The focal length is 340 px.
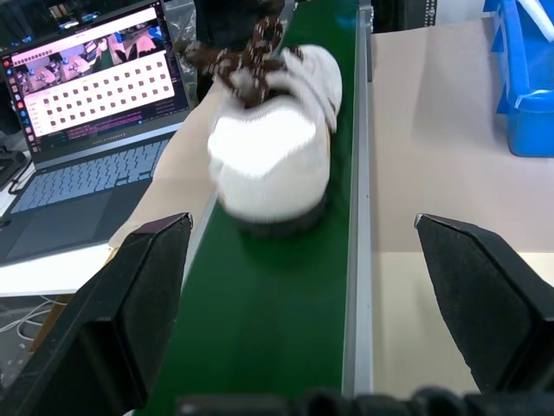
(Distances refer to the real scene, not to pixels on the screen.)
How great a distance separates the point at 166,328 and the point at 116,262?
0.022 metres

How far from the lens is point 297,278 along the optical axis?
0.487 ft

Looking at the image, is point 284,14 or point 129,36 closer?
point 284,14

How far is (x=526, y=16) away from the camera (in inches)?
14.19

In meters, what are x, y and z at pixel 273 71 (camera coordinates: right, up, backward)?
(0.000, 0.062, -0.153)

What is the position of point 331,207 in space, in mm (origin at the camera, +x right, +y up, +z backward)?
(28, 1, -173)

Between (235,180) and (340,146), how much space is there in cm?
8.6

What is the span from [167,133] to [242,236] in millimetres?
436

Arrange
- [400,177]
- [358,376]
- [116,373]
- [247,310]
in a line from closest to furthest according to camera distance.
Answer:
[116,373], [358,376], [247,310], [400,177]

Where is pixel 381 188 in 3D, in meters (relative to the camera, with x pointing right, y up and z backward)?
(0.085, 0.017, -0.274)

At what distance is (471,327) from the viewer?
3.05 inches

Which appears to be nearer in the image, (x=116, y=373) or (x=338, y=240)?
(x=116, y=373)

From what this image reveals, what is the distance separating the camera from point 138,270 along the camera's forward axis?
2.71 inches

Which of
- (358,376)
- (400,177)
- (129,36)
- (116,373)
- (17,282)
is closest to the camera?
(116,373)

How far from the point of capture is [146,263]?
7.2 cm

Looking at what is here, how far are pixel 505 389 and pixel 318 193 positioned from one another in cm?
10.5

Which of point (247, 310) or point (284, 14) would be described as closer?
point (247, 310)

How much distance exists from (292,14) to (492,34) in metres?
0.243

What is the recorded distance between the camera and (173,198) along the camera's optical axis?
1.073 ft

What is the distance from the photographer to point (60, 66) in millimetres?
580

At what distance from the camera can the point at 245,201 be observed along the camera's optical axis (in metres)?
0.152

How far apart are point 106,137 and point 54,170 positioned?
103mm

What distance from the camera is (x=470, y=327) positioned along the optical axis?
0.078m
